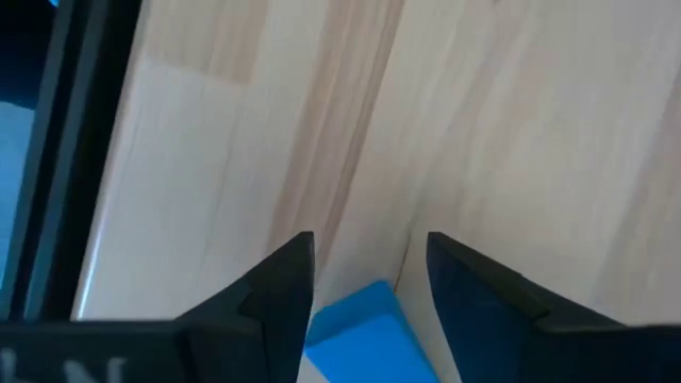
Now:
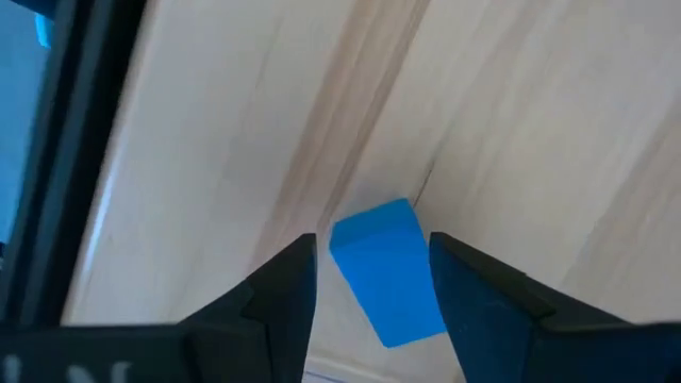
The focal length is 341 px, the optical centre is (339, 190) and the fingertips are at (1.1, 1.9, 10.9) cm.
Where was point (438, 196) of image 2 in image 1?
[419, 272]
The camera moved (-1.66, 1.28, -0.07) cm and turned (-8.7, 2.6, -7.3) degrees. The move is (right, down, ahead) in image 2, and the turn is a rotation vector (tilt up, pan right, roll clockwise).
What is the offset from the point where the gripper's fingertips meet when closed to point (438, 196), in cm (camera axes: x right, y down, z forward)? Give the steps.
Match in image 1: (419, 272)
Lens distortion: small
Without the rotation = (419, 272) rotated by (8.7, -2.6, 7.3) degrees = (394, 227)
Parallax in x = 394 - 438 = -44 px
Pixels from centre = 394 - 339 = 55 px
Depth = (focal length * move right - pixels from centre * move ahead) / parallax = (341 * (-1.66) - 55 * (-0.07)) / (-44) = (-566.06 - (-3.85)) / (-44) = -562.21 / (-44) = 12.8 cm
Right of the camera = (x - centre x) * depth / focal length = (438 - 339) * 12.8 / 341 = 3.7 cm
Down from the camera = (y - centre y) * depth / focal length = (196 - 190) * 12.8 / 341 = 0.2 cm
Offset = (right, down, depth) - fingertips = (3.7, 0.2, 12.8) - (1.1, 1.9, 10.9) = (2.6, -1.7, 1.9) cm
If I closed now, would that point be between the fingertips? no
